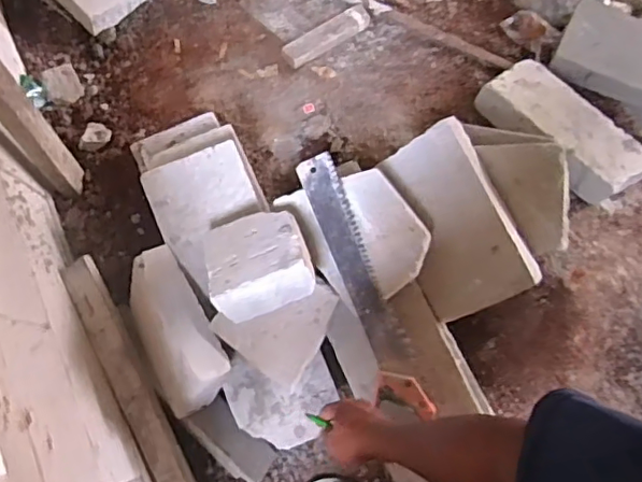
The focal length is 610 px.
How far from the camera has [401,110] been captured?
1423mm

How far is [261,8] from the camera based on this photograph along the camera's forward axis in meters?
1.593

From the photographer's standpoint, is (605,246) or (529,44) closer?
(605,246)

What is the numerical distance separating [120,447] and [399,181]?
0.686 metres

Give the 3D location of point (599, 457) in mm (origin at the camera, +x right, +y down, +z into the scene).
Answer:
(146, 114, 319)

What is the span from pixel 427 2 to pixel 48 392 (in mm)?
1292

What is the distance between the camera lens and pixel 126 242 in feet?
4.255

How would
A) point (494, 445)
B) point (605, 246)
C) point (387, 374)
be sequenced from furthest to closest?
point (605, 246) → point (387, 374) → point (494, 445)

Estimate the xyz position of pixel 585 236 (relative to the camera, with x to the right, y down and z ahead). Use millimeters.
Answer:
(559, -10, 1286)

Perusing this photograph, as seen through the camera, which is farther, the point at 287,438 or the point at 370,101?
the point at 370,101

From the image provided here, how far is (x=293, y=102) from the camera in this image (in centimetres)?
144.3

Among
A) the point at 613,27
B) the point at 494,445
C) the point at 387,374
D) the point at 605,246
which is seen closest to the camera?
the point at 494,445

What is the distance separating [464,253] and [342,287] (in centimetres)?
22.2

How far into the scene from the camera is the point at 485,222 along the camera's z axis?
42.10 inches

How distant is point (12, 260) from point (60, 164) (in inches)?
12.73

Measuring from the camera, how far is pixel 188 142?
125.9 cm

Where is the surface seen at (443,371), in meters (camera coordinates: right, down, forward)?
(0.220, 0.235, 1.094)

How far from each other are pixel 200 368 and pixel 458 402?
17.82 inches

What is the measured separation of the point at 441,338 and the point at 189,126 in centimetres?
69.0

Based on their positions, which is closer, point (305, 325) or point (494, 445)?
point (494, 445)

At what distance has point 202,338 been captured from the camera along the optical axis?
1079 millimetres

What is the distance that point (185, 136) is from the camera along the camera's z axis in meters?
1.294

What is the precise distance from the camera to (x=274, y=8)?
1568mm
